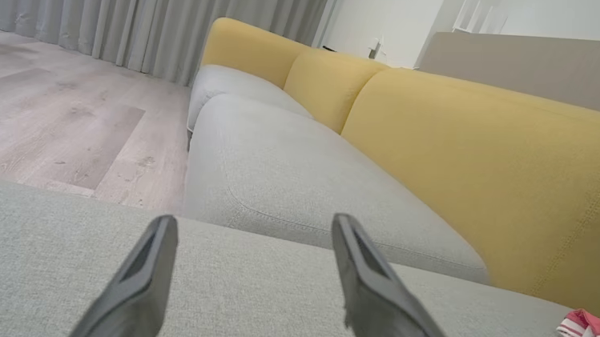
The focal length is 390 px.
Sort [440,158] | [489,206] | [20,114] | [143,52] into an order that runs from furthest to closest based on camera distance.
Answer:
[143,52], [20,114], [440,158], [489,206]

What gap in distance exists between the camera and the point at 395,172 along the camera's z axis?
126.6 centimetres

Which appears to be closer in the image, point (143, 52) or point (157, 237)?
point (157, 237)

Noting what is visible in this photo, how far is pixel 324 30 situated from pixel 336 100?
1.827 m

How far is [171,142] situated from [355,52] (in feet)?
4.668

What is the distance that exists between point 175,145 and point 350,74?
2.845 feet

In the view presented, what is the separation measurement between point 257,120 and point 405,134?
477 mm

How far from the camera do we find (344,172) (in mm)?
897

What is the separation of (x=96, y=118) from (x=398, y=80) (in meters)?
1.346

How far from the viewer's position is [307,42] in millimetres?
3684

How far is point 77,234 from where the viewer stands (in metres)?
0.301

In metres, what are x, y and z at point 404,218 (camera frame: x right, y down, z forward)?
(0.198, 0.098, 0.775)

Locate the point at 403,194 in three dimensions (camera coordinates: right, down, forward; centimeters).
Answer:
(24.0, 6.2, 95.8)

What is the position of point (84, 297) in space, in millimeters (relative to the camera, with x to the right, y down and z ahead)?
(-141, 85, 237)

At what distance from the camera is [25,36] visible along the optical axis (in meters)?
3.042

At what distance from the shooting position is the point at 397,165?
1.264m

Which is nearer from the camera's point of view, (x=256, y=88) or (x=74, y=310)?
(x=74, y=310)

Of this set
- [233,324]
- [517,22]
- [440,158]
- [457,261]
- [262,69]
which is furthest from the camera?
[262,69]

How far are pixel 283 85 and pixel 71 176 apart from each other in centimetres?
186.0

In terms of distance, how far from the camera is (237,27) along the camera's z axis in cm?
272.5

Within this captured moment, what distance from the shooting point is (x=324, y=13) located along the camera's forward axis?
11.789 feet

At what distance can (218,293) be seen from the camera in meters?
0.294

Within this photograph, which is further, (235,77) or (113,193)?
(235,77)
